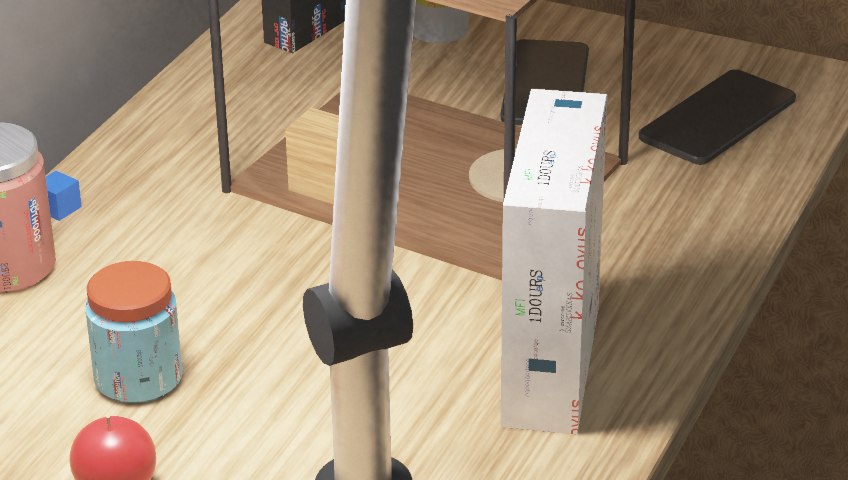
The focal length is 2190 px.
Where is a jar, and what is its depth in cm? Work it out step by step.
Pixel: (133, 332)
Opposite edges: (125, 261), (142, 402)
Apparent span = √((142 - 125)² + (402 - 261)²) = 142 px
Real span ≈ 11.0 cm
Distance = focal length × real span / apparent span = 2190 × 11.0 / 142 = 169.6 cm
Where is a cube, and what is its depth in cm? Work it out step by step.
Pixel: (62, 195)
Opposite edges: (61, 173), (66, 216)
Apparent span = √((66 - 61)² + (216 - 173)²) = 43 px
Real span ≈ 3.8 cm
Distance = focal length × real span / apparent span = 2190 × 3.8 / 43 = 193.5 cm
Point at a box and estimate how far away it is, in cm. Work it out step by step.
Pixel: (552, 260)
Opposite edges: (543, 430), (557, 91)
Apparent span = √((557 - 543)² + (430 - 91)²) = 339 px
Real span ≈ 26.0 cm
Distance = focal length × real span / apparent span = 2190 × 26.0 / 339 = 168.0 cm
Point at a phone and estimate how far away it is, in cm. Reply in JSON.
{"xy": [717, 116], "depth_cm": 203.8}
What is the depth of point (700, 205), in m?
1.93
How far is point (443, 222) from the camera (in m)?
1.90
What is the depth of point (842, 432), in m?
2.52
